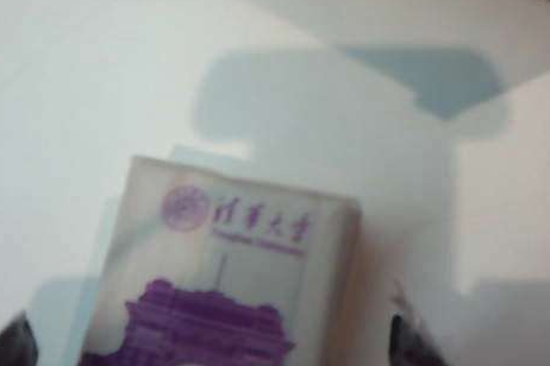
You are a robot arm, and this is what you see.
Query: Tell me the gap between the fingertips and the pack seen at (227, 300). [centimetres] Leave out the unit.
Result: 1.4
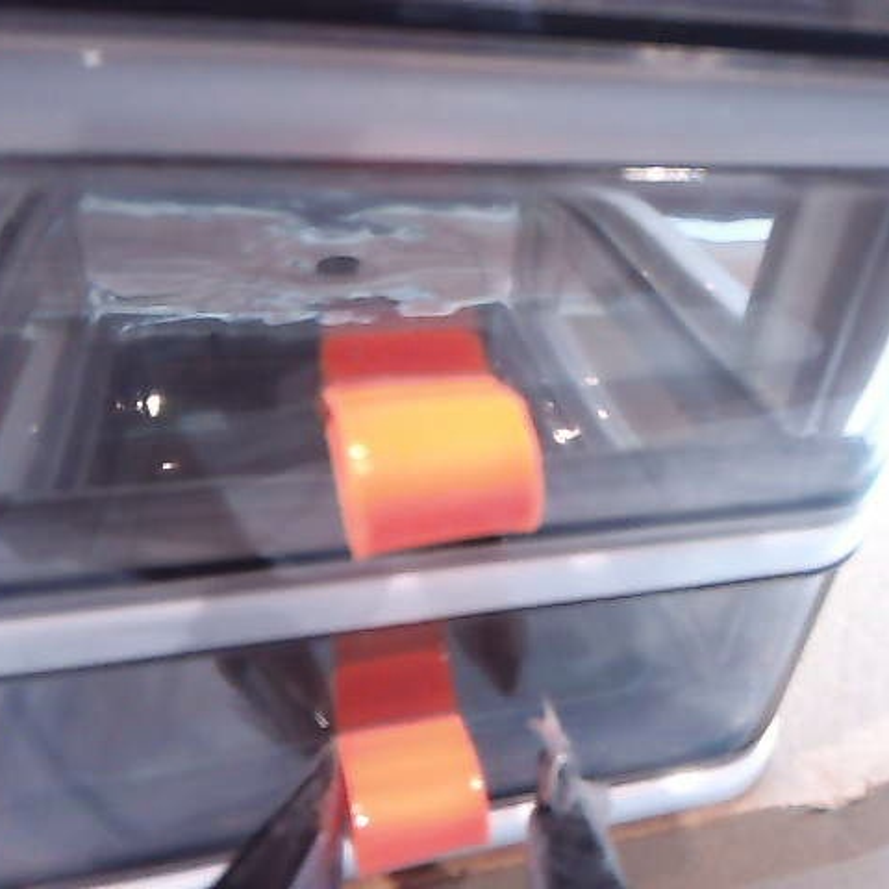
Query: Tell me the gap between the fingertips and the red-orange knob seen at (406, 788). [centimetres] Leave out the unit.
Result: 0.5
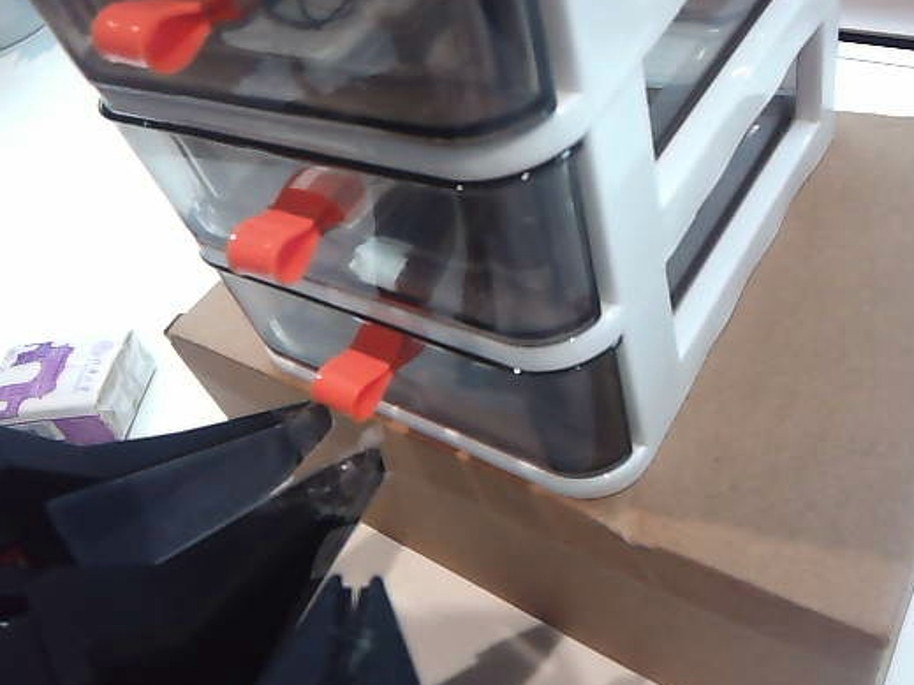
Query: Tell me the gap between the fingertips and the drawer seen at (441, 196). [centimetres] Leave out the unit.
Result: 7.9
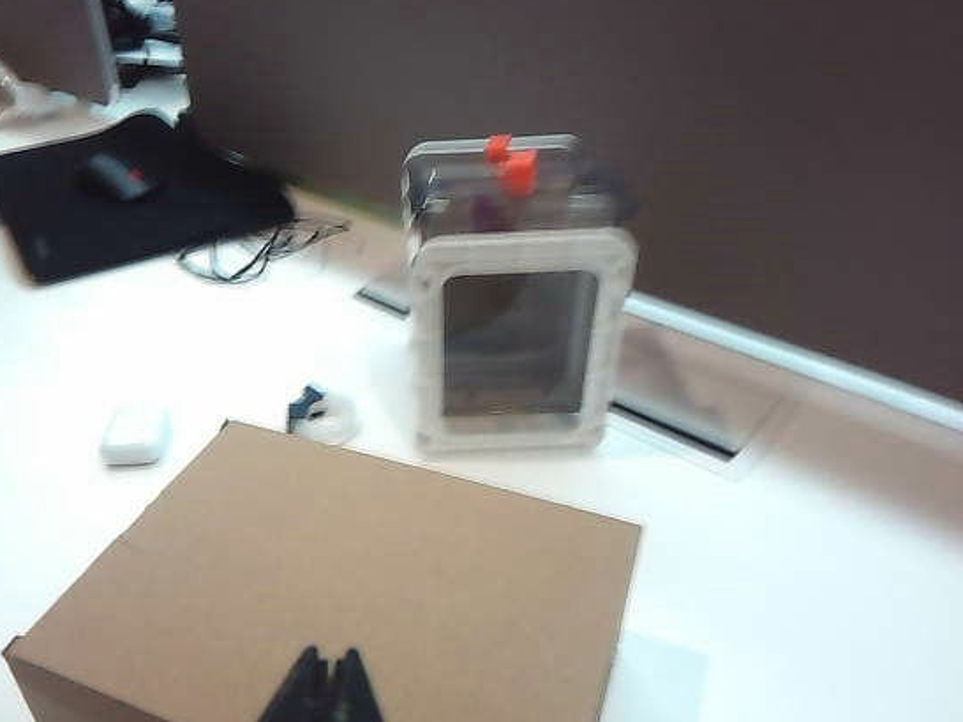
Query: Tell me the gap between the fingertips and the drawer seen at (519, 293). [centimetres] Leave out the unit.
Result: 42.6
